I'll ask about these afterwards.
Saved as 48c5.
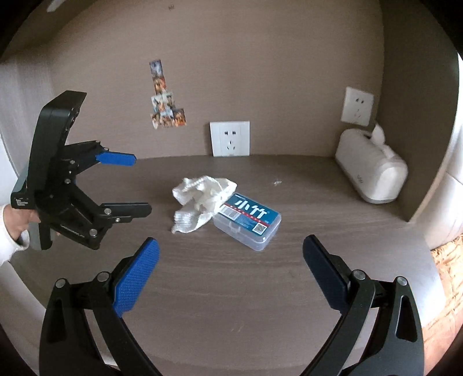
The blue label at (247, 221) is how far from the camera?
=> 22.2cm
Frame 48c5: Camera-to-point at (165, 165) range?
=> 39.8cm
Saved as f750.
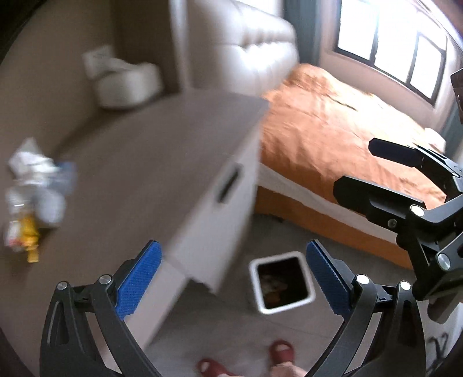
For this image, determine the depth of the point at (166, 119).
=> 27.7cm
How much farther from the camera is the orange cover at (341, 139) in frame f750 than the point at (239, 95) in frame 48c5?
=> 36.9cm
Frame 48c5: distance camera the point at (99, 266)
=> 19.6cm
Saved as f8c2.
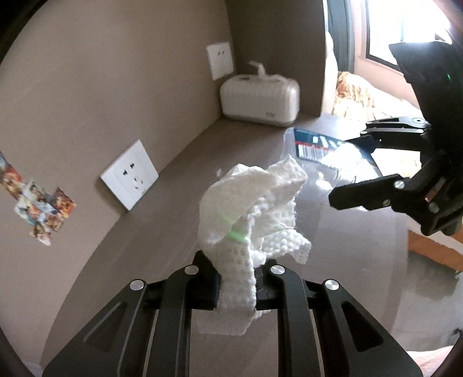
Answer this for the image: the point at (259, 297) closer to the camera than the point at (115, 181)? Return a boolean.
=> True
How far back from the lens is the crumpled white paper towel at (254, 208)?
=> 8.1cm
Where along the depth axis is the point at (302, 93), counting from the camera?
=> 35.3cm
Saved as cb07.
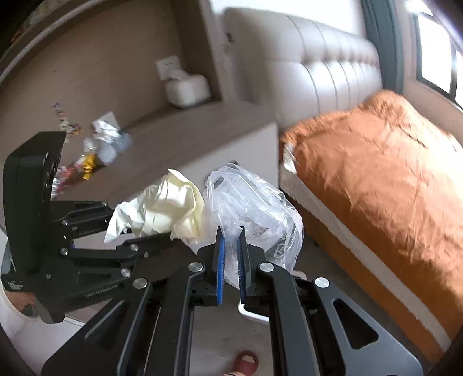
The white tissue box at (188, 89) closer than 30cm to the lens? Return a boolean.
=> False
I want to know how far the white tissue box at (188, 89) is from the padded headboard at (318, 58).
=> 66.7cm
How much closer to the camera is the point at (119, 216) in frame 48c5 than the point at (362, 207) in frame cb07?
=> 32.2cm
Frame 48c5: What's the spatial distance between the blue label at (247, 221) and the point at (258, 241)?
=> 2.9cm
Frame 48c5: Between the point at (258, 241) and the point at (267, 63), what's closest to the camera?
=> The point at (258, 241)
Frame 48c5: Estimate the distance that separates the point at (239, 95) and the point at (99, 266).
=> 39.8cm
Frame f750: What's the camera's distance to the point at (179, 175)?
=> 19.5cm
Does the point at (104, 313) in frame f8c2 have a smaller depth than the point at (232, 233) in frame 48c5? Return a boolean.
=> True
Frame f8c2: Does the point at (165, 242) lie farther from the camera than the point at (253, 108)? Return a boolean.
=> False
